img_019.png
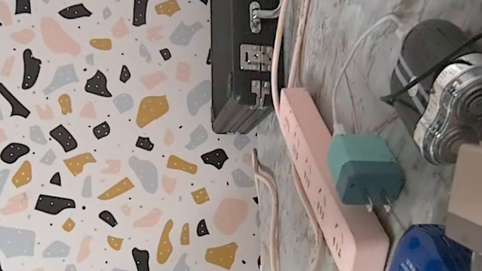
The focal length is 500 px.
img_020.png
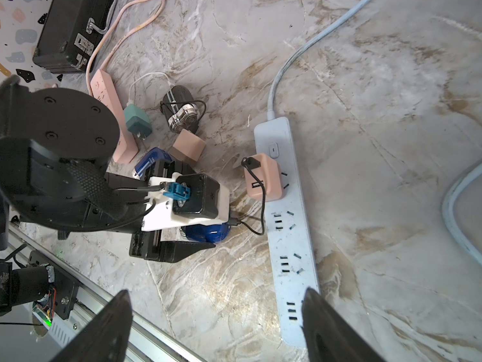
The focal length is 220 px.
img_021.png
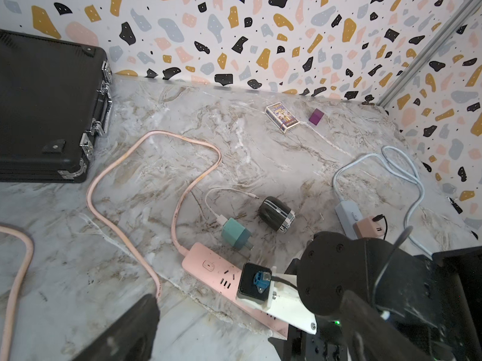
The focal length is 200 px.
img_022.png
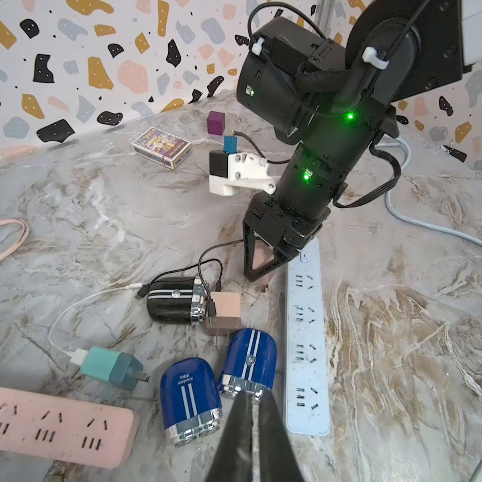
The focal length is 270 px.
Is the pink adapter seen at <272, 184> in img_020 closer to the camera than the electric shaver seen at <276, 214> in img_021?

Yes

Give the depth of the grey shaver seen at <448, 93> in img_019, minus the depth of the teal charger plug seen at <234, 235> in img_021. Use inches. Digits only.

-3.8

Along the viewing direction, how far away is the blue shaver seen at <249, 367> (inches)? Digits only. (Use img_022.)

11.1

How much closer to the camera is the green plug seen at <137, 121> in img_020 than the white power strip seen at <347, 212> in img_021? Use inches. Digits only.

2.8

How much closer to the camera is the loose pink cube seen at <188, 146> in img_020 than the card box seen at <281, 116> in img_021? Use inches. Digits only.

9.3

